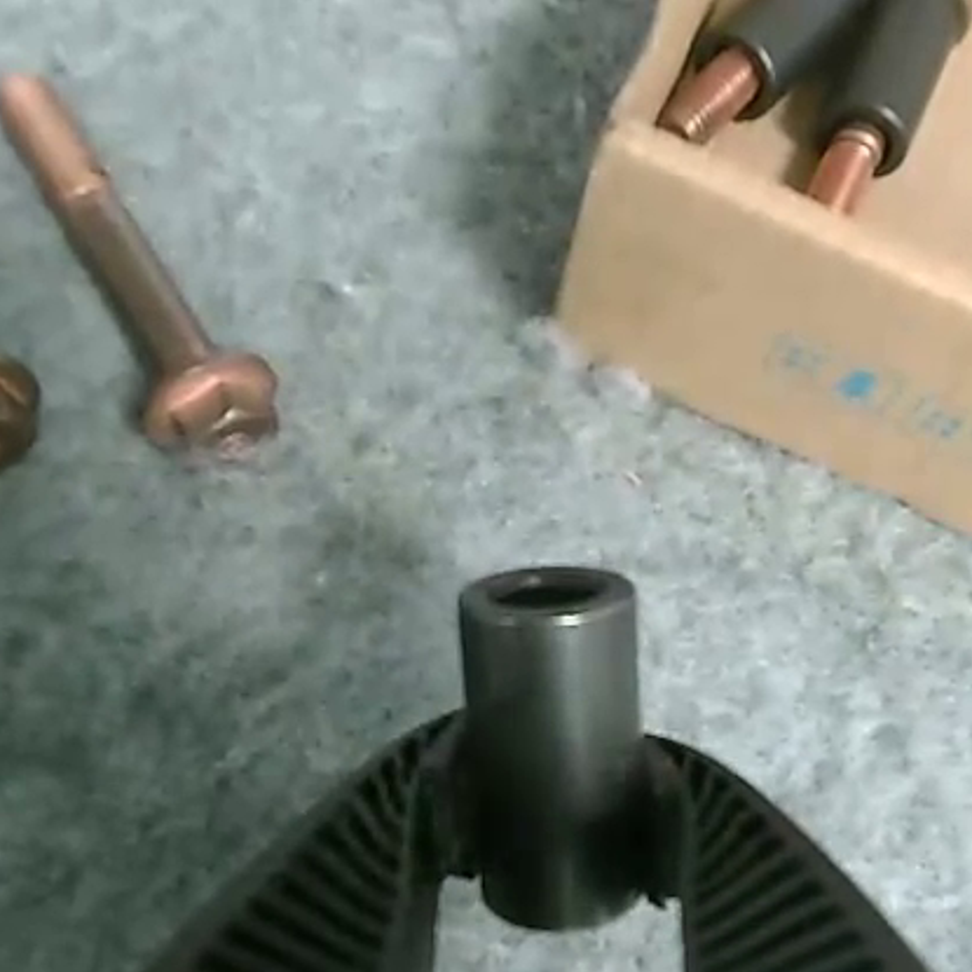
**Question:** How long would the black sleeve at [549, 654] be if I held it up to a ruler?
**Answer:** 1.5 inches

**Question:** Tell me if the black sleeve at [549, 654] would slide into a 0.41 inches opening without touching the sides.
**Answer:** No

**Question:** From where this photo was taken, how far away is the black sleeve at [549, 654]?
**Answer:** 4.3 inches

